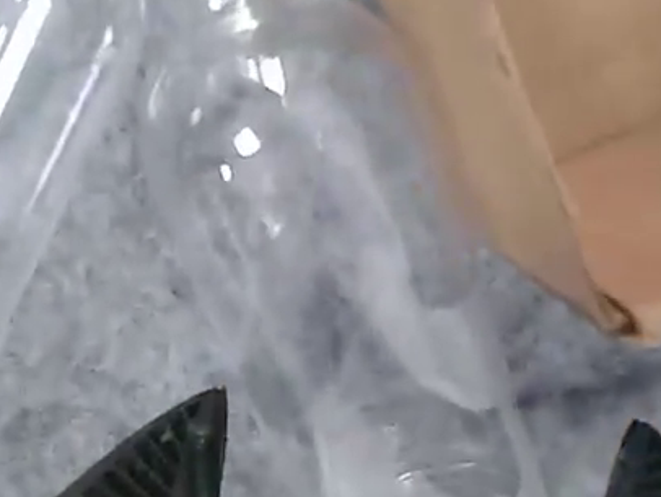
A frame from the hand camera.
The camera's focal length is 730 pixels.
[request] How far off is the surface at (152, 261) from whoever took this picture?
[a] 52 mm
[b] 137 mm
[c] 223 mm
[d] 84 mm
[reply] b
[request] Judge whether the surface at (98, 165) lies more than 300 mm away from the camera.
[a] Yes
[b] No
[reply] b
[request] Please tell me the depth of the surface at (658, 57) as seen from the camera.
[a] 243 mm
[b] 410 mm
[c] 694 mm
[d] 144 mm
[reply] d
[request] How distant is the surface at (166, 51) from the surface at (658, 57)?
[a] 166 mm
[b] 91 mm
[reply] b
